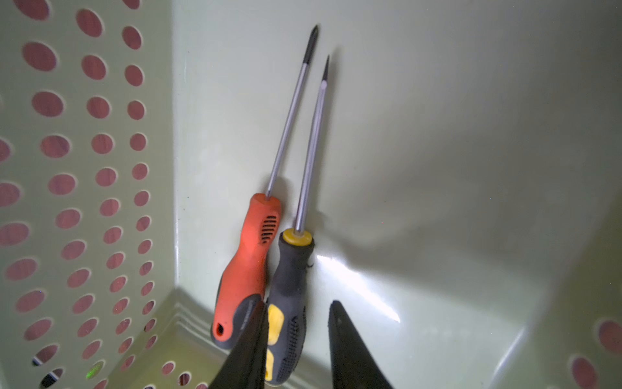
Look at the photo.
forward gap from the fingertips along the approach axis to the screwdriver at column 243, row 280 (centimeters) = 2
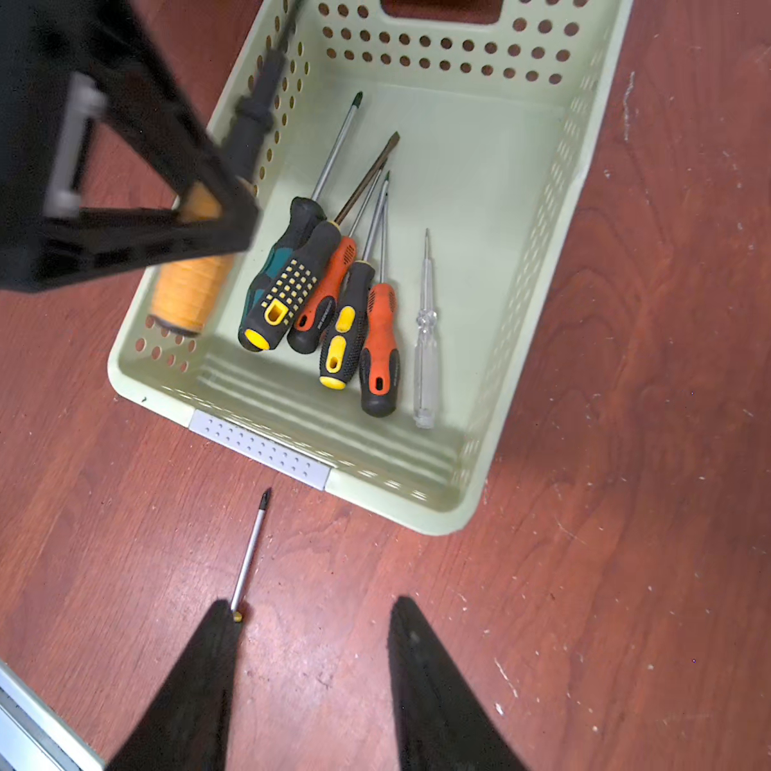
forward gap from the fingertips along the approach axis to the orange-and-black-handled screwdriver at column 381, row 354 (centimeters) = 19
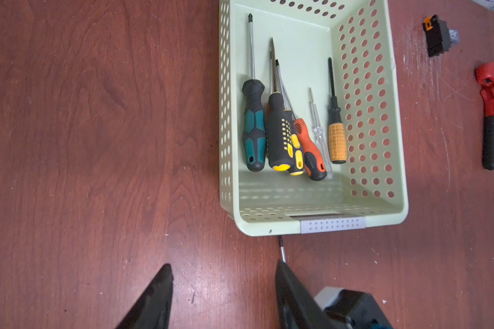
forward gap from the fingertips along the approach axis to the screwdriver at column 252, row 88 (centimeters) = 20
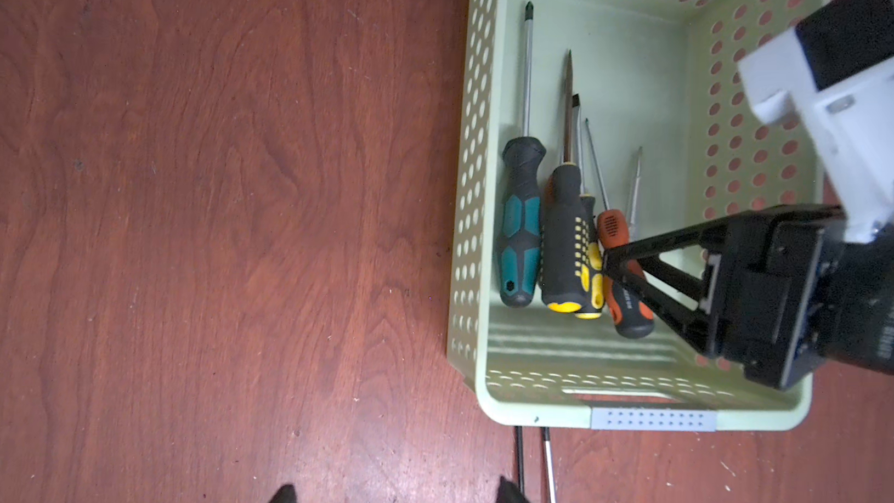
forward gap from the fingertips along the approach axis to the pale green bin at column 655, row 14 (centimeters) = 29
